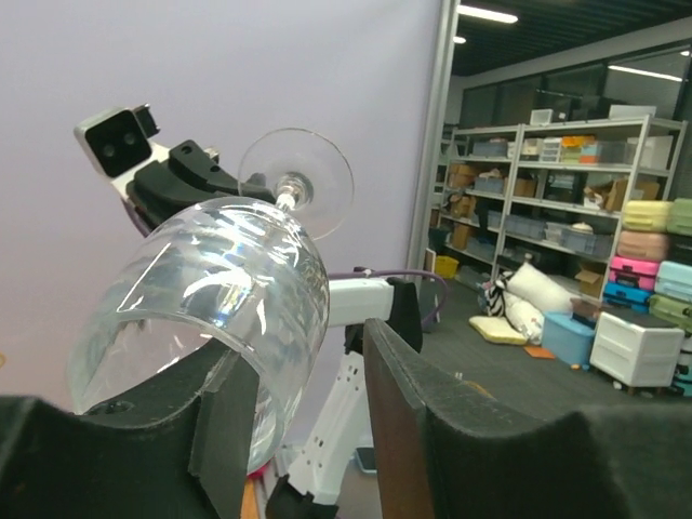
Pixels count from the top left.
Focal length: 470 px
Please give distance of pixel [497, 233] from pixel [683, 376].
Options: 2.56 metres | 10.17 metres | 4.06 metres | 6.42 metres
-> 2.56 metres
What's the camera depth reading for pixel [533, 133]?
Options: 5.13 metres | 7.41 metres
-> 5.13 metres
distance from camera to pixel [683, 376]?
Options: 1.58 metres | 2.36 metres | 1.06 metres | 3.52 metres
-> 3.52 metres
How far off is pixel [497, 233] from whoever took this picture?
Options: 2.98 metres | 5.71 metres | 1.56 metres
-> 5.71 metres
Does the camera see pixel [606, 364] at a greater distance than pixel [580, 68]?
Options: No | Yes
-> No
